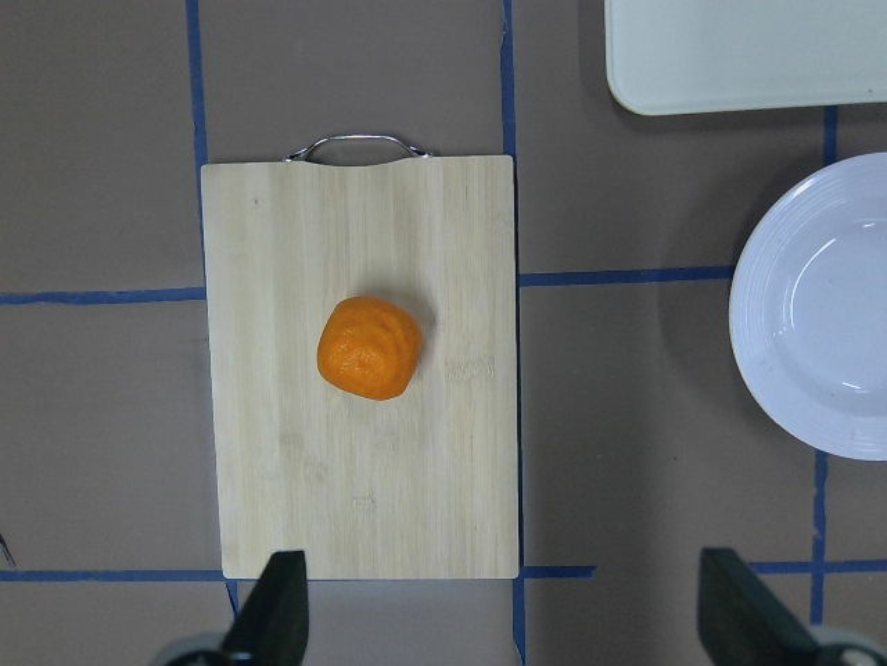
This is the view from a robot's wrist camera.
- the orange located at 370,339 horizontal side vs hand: Left.
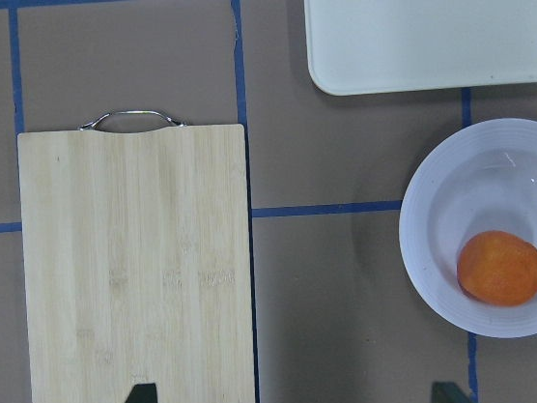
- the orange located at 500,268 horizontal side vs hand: Right.
